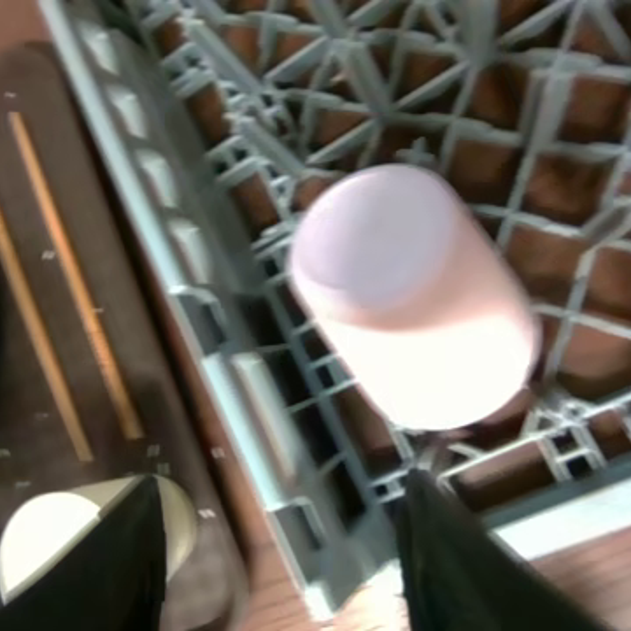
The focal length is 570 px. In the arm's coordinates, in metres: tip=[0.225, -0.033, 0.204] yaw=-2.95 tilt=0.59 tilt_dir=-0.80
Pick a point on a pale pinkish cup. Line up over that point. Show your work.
Pale pinkish cup: pixel (411, 295)
Going straight down, the gripper lands at: (413, 401)
Gap right in the picture ≈ 0.013 m
Gap up in the picture ≈ 0.044 m
Picture right, in the arm's axes = (cos(yaw), sin(yaw)) = (cos(-2.95), sin(-2.95)) = (-0.982, -0.190)
Picture up, in the arm's axes = (-sin(yaw), cos(yaw)) = (0.190, -0.982)
Move = gap right × picture right + gap up × picture up = 0.013 × (-0.982, -0.190) + 0.044 × (0.190, -0.982) = (-0.004, -0.046) m
Goal = tip + move = (0.225, -0.033) + (-0.004, -0.046) = (0.221, -0.079) m
Distance to move = √((-0.004)² + (-0.046)²) = 0.046 m
Lined up already (within 0.02 m)? 0.046 ≥ 0.02, so no
